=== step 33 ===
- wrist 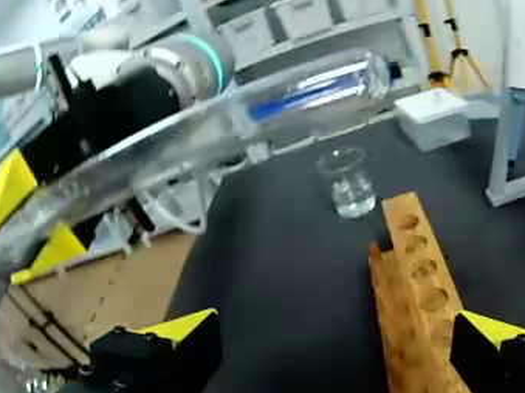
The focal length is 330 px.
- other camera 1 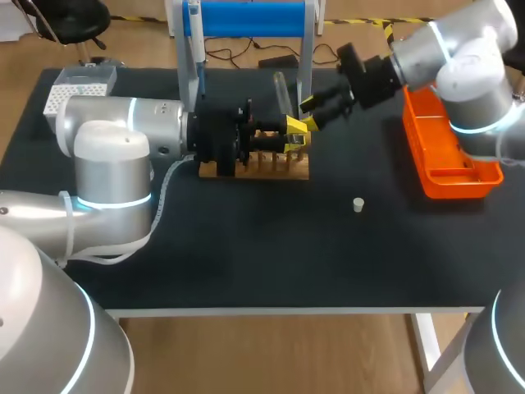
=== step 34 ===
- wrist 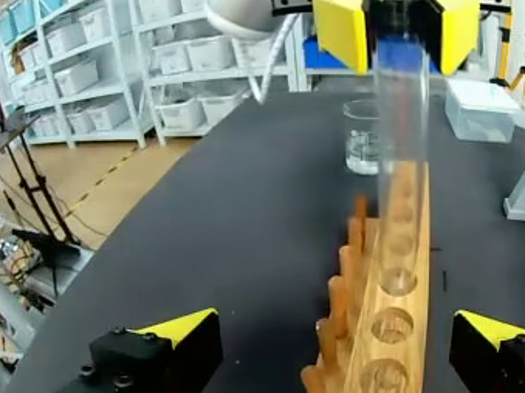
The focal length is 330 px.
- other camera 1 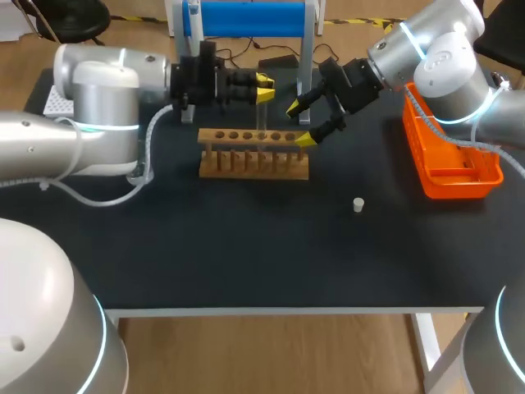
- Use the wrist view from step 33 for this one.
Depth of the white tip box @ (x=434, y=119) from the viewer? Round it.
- Roughly 0.48 metres
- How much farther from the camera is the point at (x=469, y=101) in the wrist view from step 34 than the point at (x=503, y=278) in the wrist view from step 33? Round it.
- 0.16 metres
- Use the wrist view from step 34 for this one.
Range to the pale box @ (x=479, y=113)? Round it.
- Roughly 0.40 metres
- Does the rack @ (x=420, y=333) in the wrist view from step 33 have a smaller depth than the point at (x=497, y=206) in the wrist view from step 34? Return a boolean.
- True
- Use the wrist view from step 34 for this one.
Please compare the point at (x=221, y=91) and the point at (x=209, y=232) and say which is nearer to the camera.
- The point at (x=209, y=232)
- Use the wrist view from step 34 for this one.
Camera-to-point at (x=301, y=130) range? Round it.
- Roughly 0.55 metres
